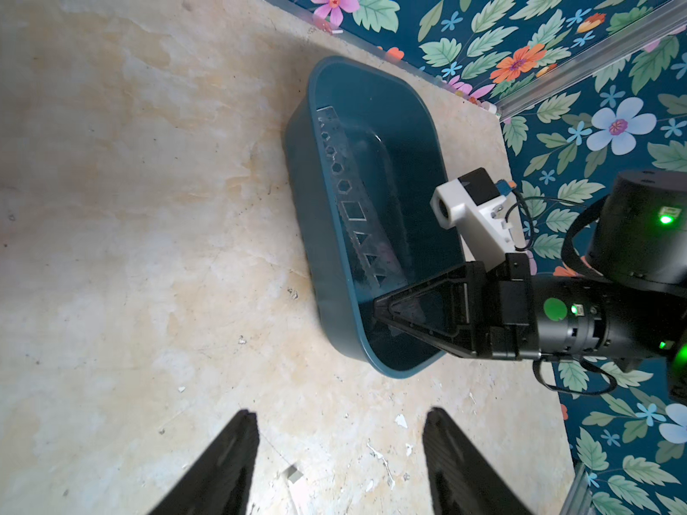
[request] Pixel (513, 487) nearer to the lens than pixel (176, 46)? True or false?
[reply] True.
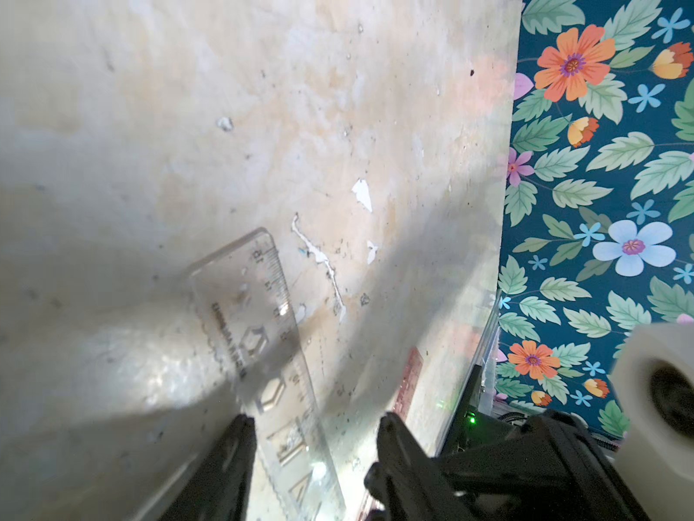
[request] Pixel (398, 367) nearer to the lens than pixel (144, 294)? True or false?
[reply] False.
